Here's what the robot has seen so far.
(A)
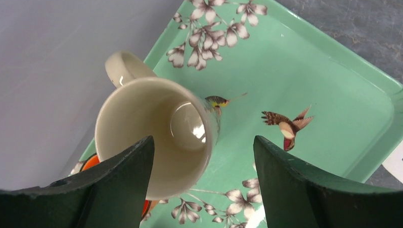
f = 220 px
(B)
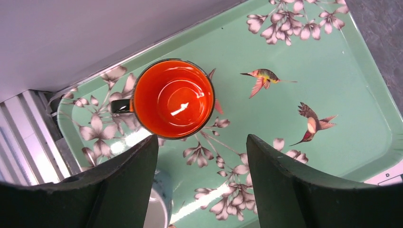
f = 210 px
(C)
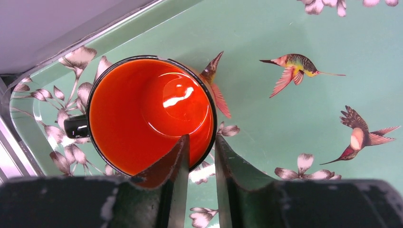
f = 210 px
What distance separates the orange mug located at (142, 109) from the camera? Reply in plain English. Maybe 18.6cm.
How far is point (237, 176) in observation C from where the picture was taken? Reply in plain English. Estimated at 7.7cm.
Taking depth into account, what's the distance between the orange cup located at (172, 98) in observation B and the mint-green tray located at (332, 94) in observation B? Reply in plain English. 23.8cm
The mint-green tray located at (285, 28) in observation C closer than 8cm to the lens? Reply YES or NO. NO
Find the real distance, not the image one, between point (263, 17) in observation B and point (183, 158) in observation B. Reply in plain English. It comes to 24.2cm.
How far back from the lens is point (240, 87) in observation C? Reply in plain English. I'd say 21.2cm.
